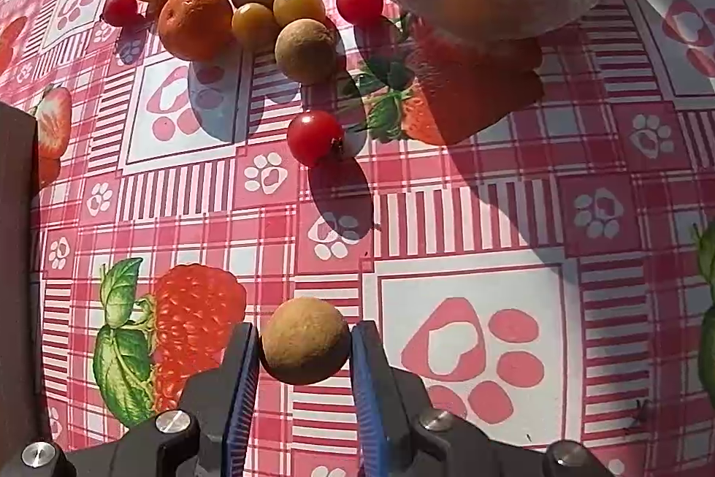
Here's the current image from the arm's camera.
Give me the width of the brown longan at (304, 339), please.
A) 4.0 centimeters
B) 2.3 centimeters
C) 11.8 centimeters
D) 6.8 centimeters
B)
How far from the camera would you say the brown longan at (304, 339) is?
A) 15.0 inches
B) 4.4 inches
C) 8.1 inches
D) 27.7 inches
B)
